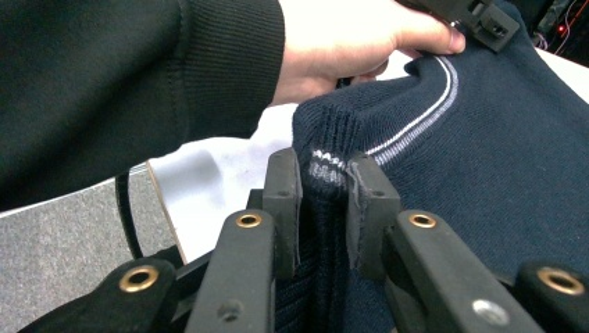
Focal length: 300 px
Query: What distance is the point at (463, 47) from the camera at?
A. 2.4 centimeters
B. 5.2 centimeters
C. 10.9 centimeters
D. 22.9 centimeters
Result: D.
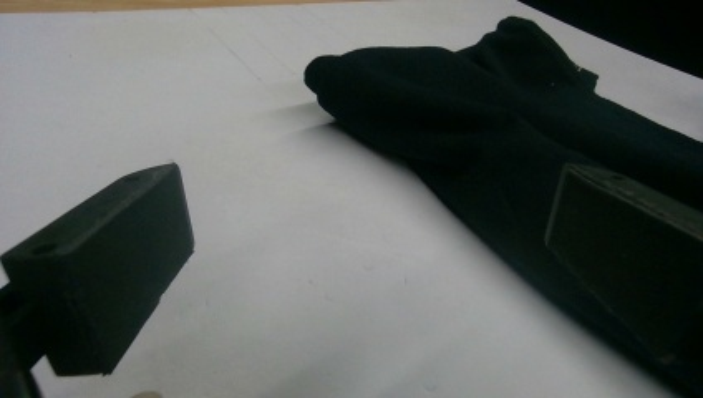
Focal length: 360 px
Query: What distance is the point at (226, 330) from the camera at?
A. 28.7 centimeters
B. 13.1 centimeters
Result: B.
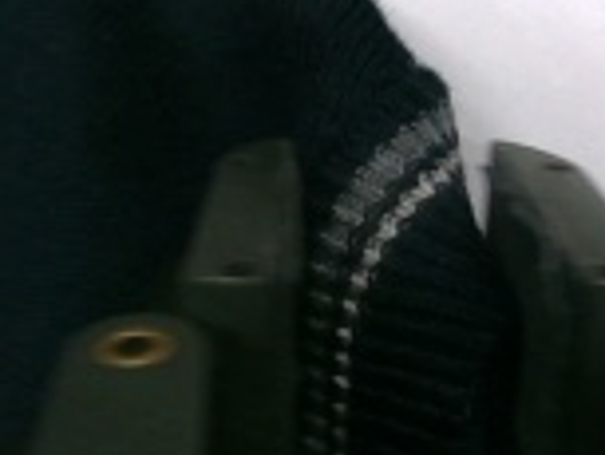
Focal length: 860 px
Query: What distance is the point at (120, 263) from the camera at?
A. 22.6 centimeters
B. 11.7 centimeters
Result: B.
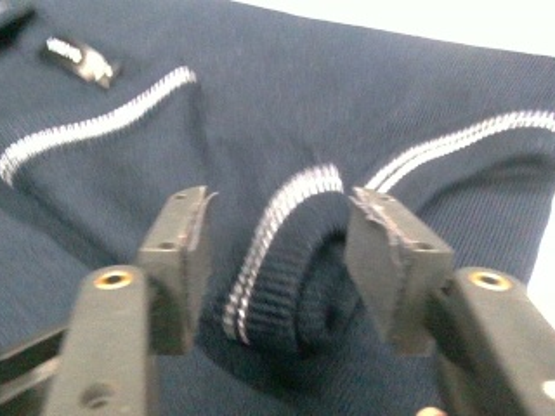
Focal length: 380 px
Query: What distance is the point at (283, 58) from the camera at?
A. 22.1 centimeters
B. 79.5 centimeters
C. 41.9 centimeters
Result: A.
